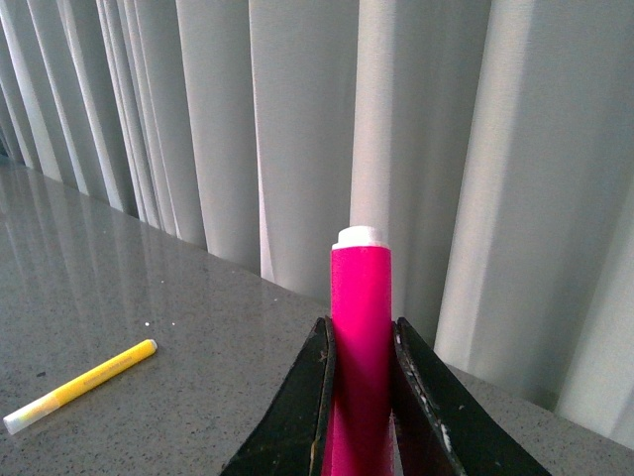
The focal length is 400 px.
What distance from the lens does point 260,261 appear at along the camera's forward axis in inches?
25.27

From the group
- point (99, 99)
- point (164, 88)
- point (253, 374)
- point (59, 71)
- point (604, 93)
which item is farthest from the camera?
point (59, 71)

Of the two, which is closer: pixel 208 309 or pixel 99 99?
pixel 208 309

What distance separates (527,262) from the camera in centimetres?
35.9

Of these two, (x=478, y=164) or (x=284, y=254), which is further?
(x=284, y=254)

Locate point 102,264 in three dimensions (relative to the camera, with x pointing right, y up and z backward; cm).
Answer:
(-35.7, -3.5, -65.1)

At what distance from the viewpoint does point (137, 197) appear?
78.6 cm

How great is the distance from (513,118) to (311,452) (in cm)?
30.8

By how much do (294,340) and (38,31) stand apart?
2.817 feet

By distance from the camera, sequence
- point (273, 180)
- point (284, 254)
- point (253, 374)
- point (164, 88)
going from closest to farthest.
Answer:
point (253, 374) → point (273, 180) → point (284, 254) → point (164, 88)

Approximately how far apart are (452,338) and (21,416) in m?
0.411

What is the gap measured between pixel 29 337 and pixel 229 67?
416 mm

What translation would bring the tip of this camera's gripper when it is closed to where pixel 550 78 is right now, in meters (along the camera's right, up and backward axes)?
(0.164, 0.143, -0.188)

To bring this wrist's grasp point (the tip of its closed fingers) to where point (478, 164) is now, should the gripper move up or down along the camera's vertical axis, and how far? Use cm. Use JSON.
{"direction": "up", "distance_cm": 8.8}

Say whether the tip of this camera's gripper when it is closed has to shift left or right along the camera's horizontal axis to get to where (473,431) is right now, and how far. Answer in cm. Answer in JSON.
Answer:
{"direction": "right", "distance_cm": 1.7}

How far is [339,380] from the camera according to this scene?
9.0cm

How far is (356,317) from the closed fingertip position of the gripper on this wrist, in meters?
0.013

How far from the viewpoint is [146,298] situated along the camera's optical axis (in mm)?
550

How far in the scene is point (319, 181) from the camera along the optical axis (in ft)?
1.621

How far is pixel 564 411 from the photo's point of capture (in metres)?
0.389

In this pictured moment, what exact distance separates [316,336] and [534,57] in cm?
29.0

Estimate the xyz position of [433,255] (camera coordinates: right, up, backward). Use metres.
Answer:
(0.130, -0.014, -0.442)

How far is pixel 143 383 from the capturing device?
401 mm

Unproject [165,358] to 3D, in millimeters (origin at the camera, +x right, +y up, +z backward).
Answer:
(-168, -128, -436)

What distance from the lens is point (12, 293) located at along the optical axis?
1.855ft

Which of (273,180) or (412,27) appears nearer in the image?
(412,27)

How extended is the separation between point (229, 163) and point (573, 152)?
1.409ft
